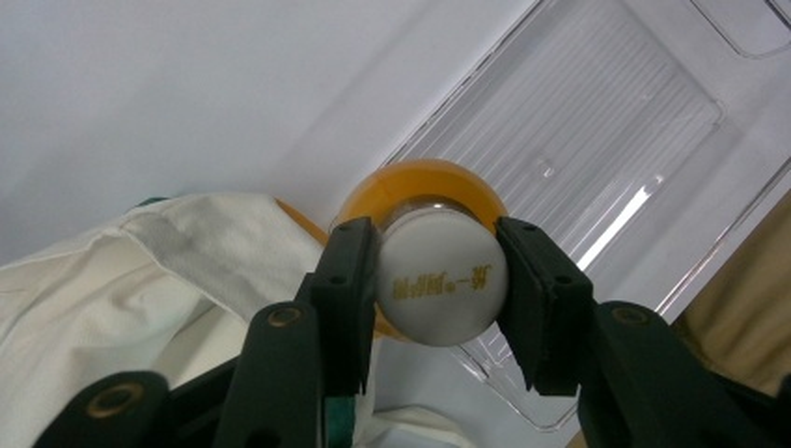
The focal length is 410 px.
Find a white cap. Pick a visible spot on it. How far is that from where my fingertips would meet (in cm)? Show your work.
Where the fingertips would meet: at (430, 251), depth ≈ 11.4 cm
White cap: at (443, 269), depth ≈ 8.9 cm
Ahead = object depth − fingertip depth = 8.9 − 11.4 = -2.5 cm
Right of the fingertips ≈ 0.1 cm
Down from the fingertips ≈ 0.2 cm
Distance = √(ahead² + right² + down²) = √((-2.5)² + 0.1² + 0.2²) = 2.5 cm
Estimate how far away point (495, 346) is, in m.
0.279
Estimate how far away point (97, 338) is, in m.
0.175
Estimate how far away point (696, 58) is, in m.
0.285
